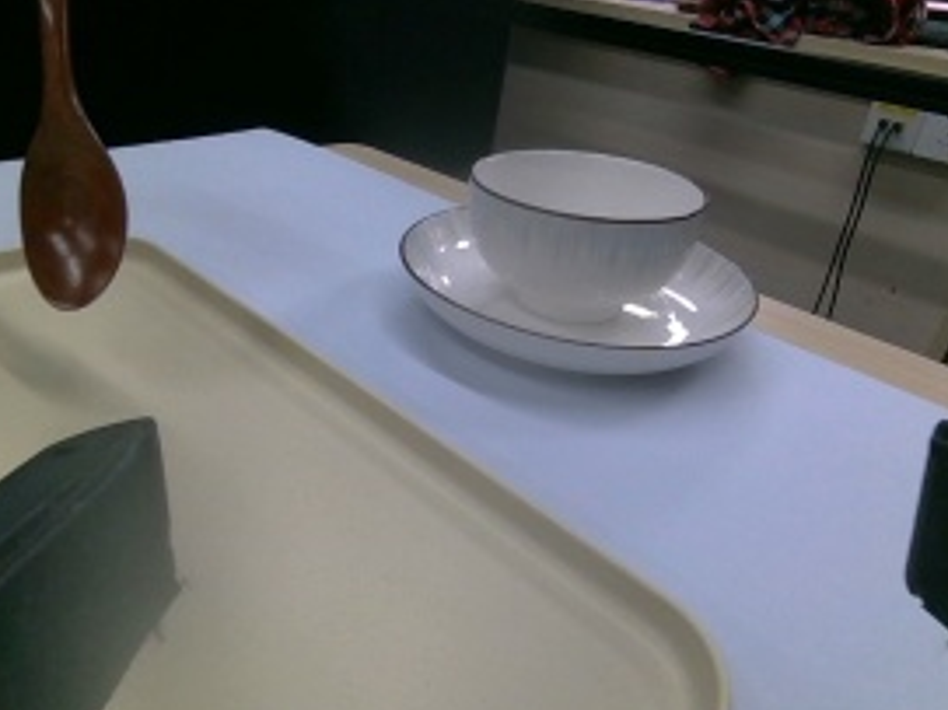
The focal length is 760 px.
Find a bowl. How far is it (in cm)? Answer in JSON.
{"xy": [578, 260], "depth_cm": 33.1}
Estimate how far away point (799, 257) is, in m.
1.454
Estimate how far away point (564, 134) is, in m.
1.671
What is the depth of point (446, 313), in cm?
34.2
